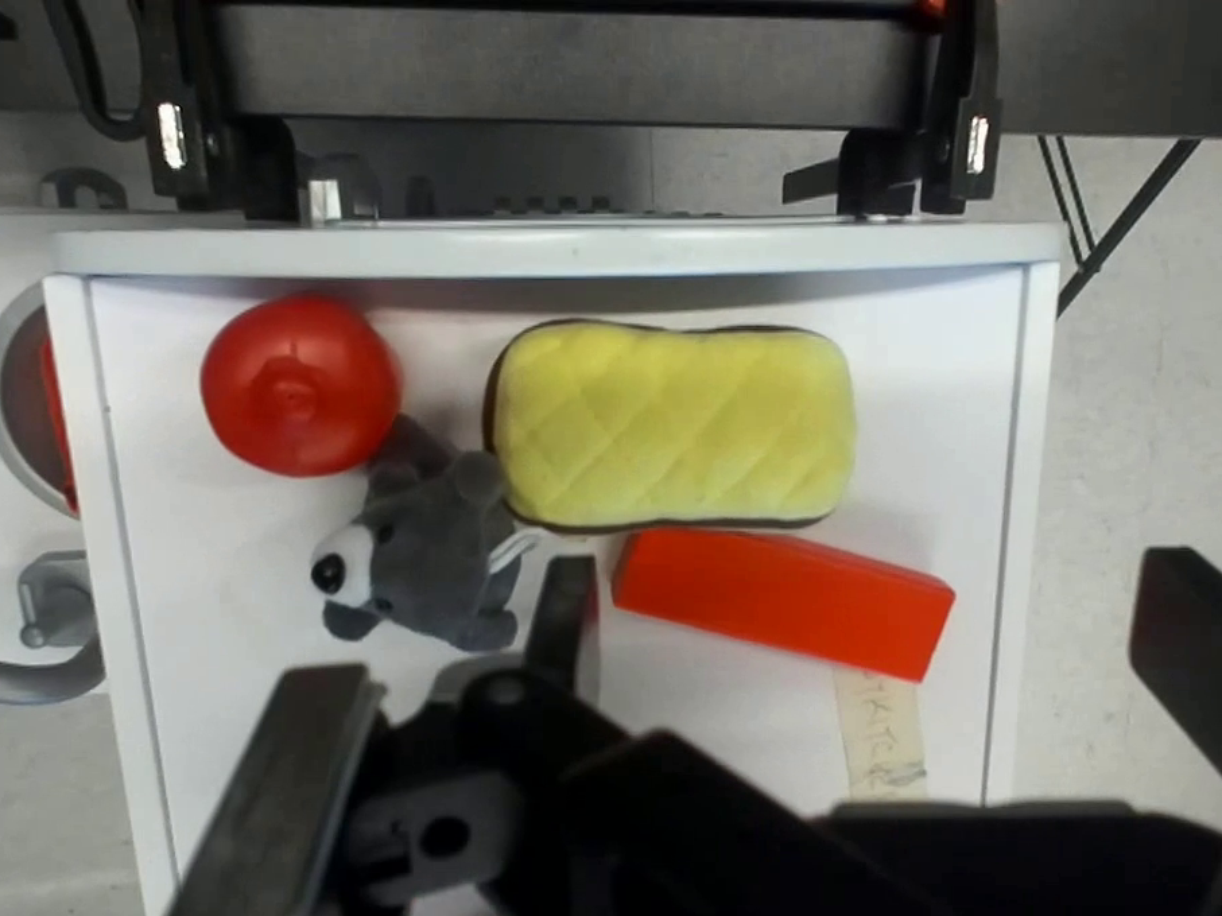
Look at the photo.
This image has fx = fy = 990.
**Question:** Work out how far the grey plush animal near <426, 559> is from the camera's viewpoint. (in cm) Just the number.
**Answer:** 21.5

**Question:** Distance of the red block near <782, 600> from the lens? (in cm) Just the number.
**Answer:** 26.9

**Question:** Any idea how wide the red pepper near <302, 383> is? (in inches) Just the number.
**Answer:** 1.6

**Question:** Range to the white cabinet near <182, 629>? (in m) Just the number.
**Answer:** 0.260

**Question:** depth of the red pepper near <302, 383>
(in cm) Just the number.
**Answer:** 20.6

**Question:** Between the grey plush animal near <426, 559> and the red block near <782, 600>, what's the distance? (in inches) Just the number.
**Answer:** 3.9

